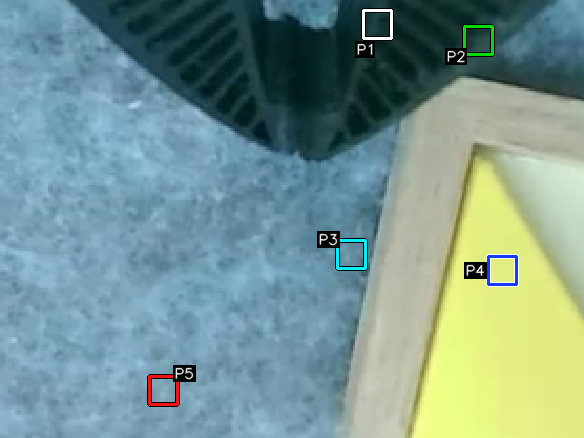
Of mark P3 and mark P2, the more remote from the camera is mark P3.
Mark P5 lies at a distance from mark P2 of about 7.7 cm.
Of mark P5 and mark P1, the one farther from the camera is mark P5.
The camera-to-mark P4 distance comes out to 13.2 cm.
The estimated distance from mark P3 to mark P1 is 5.2 cm.
